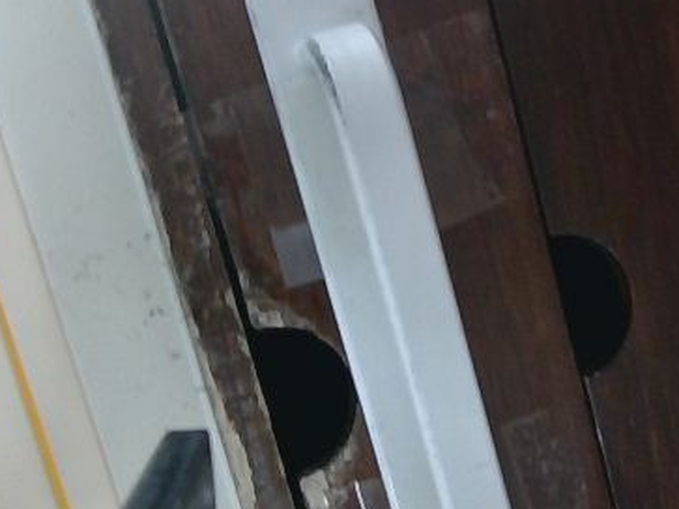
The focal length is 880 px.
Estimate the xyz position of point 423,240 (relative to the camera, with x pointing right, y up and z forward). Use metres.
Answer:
(0.019, 0.003, 0.192)

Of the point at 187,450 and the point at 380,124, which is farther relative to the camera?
the point at 380,124

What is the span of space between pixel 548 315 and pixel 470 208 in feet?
0.119

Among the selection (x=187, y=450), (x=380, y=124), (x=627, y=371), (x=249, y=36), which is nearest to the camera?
(x=187, y=450)

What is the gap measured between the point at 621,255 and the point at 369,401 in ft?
0.258

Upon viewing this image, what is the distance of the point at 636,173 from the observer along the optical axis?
23.0cm

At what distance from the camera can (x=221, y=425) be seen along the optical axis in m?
0.226

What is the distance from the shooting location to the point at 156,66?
0.214 meters

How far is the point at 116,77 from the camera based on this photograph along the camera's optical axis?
0.214 m

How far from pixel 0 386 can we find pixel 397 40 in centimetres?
13.1

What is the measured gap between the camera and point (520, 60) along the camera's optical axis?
22.4 centimetres

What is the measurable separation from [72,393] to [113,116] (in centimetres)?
7.0

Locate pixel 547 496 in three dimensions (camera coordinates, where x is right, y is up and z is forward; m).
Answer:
(0.057, -0.066, 0.238)

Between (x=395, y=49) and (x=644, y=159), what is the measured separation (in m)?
0.074

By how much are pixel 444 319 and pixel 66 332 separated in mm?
96

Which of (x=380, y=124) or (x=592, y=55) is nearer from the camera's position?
(x=380, y=124)

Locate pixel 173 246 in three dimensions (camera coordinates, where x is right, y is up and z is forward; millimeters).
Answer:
(-40, 2, 219)

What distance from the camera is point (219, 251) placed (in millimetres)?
221

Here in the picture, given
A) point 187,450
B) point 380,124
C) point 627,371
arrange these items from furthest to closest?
point 627,371 > point 380,124 > point 187,450

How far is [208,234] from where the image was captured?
0.220m

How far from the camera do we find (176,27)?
0.214m

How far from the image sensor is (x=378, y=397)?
22.2 cm
